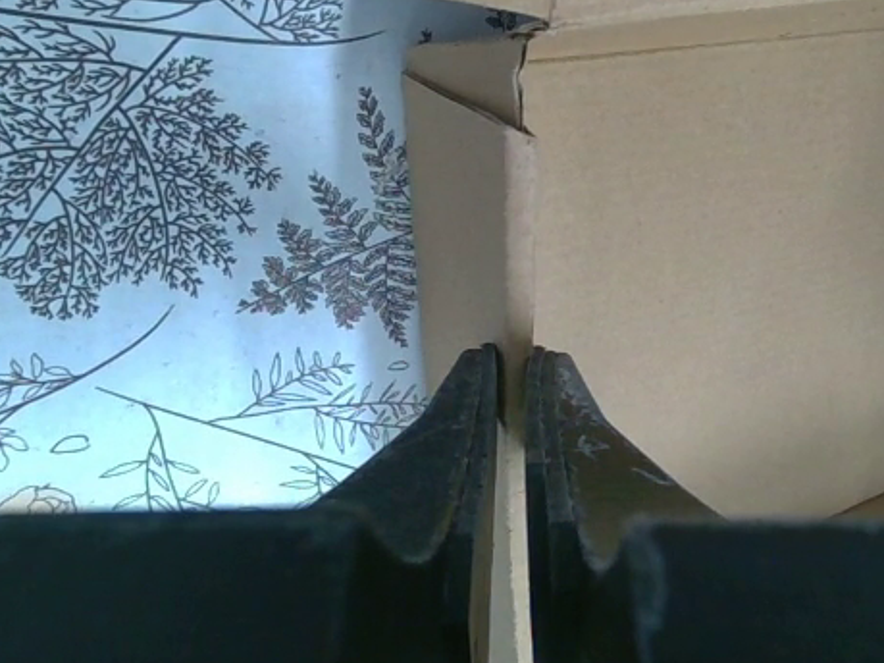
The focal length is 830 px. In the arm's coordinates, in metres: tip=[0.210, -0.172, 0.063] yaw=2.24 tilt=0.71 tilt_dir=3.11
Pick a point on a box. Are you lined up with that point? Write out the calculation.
Box: at (748, 174)
Going straight down, the gripper lands at: (442, 301)
Offset right in the image ≈ 0.095 m
Offset up in the image ≈ 0.015 m
Image right, in the arm's axes = (cos(yaw), sin(yaw)) = (cos(2.24), sin(2.24)) = (-0.620, 0.784)
Image up, in the arm's axes = (-sin(yaw), cos(yaw)) = (-0.784, -0.620)
Move = offset right · image right + offset up · image up = 0.095 · (-0.620, 0.784) + 0.015 · (-0.784, -0.620) = (-0.071, 0.065) m
Target = tip + move = (0.210, -0.172) + (-0.071, 0.065) = (0.139, -0.107) m
Length of the move = √((-0.071)² + 0.065²) = 0.096 m
Lined up (within 0.02 m)? 0.096 ≥ 0.02, so no
